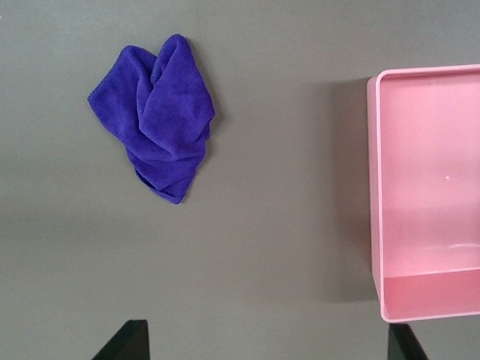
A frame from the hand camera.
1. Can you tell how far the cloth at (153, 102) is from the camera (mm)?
503mm.
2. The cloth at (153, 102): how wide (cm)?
It measures about 13.3cm.
